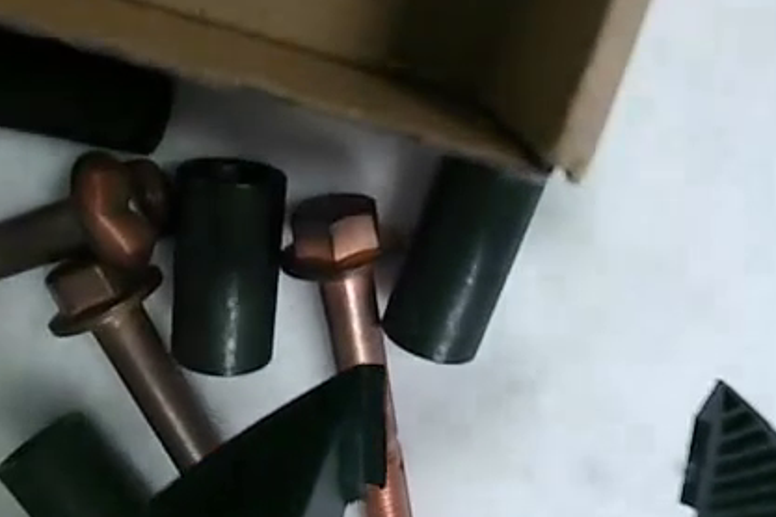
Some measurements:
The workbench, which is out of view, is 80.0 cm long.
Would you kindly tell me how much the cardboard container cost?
I'm sorry, but I can't tell its price from a photo.
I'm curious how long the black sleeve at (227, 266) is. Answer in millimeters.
37 mm
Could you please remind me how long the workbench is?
80.0 cm
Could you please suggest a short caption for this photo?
Assorted hardware beside a cardboard box
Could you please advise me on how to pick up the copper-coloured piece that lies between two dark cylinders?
Please grip it gently by its hexagonal head, taking care not to knock the cylinders on either side.
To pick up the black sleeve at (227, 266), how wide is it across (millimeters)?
18 mm
